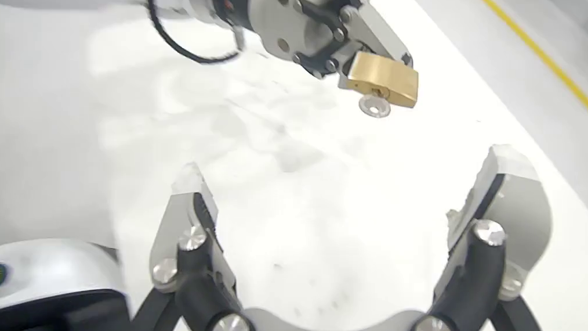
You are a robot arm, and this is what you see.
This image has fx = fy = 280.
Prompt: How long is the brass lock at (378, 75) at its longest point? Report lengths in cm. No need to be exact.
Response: ~5cm

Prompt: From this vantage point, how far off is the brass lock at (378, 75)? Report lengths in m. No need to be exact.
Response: ~0.18m

